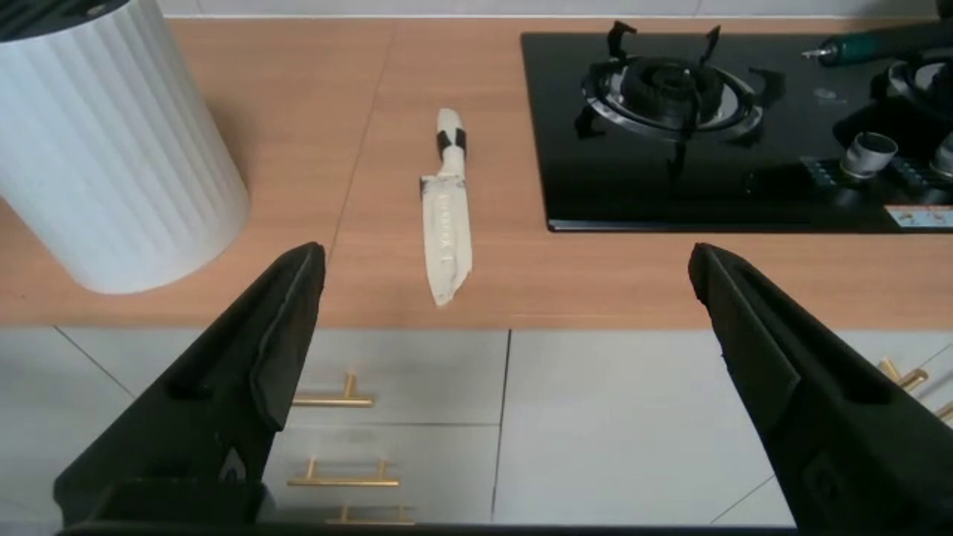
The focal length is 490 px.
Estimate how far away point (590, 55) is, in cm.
65.8
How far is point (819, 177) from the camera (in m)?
0.50
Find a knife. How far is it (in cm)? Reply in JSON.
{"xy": [448, 247], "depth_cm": 41.5}
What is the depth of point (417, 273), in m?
0.41
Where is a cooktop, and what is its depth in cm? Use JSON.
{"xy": [700, 127], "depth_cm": 55.6}
